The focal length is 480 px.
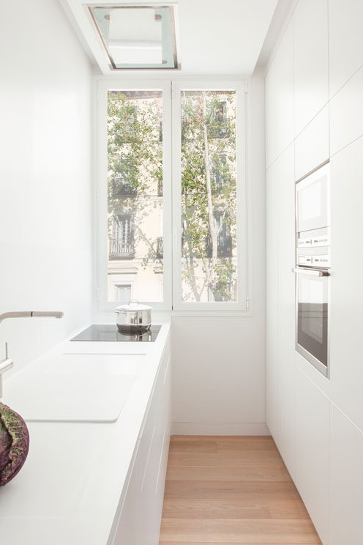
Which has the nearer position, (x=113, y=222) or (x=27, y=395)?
(x=27, y=395)

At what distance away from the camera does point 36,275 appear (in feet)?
7.09

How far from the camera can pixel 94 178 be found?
345 centimetres

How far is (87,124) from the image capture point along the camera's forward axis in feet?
10.8

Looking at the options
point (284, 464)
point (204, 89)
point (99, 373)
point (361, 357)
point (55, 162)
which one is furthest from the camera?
point (204, 89)

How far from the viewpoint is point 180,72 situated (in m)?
3.35

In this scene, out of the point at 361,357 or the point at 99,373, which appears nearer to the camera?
the point at 361,357

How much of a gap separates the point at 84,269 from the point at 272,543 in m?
1.92

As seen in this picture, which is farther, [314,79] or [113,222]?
[113,222]

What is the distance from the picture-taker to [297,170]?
7.94ft

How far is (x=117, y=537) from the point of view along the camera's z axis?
35.1 inches

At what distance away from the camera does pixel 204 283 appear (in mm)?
3496

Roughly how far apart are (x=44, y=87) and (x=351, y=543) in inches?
88.5

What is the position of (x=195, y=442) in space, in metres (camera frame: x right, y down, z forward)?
(0.09, 1.17, 3.34)

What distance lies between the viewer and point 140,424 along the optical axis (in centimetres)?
133

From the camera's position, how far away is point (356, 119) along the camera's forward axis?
1532 millimetres

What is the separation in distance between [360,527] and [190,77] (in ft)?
9.66

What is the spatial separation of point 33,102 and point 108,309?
1.71 metres

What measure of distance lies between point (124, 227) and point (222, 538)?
208 centimetres

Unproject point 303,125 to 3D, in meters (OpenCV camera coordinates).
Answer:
(0.57, -0.69, 2.27)

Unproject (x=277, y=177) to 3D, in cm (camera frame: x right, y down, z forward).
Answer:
(59, -59, 299)

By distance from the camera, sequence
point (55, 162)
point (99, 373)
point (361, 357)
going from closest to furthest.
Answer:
1. point (361, 357)
2. point (99, 373)
3. point (55, 162)

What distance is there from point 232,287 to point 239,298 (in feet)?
0.32
